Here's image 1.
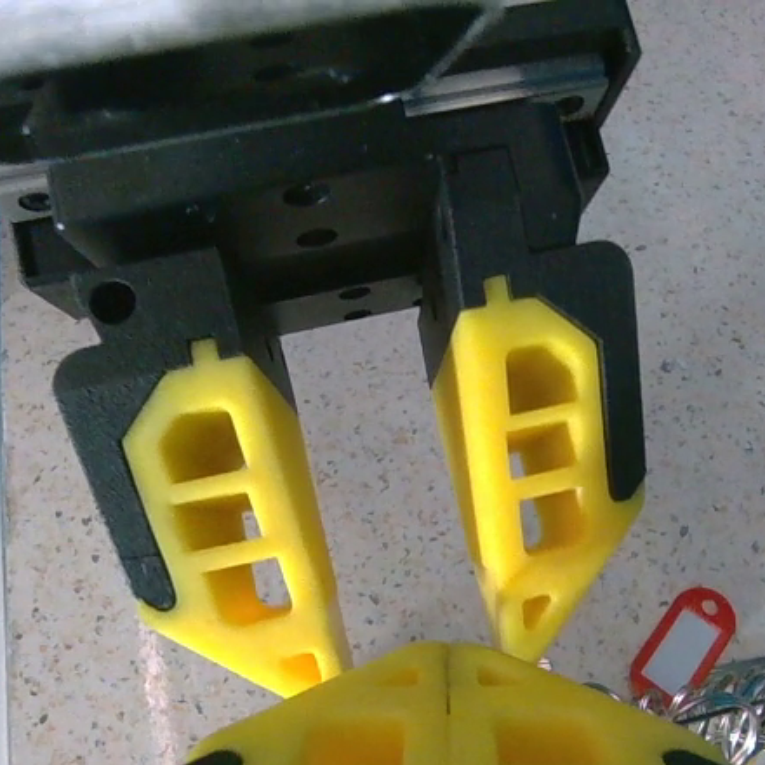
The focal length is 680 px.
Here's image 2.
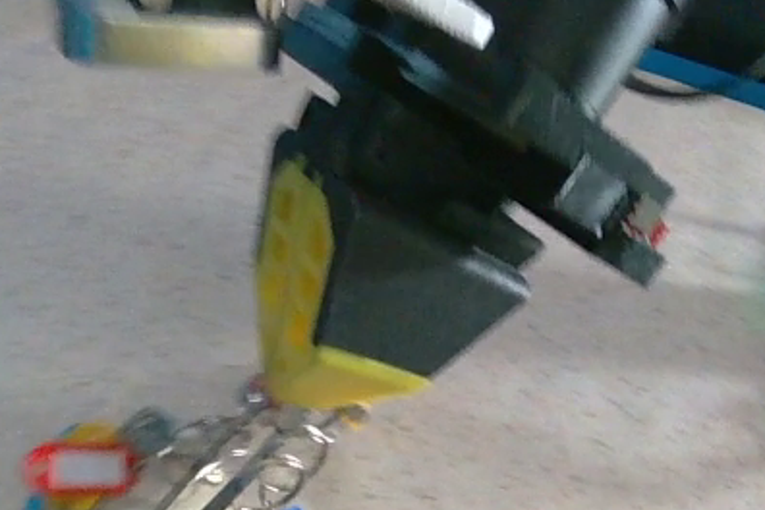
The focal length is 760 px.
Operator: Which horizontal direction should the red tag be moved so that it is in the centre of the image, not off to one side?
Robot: Right
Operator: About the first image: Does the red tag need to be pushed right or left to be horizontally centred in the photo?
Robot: Left
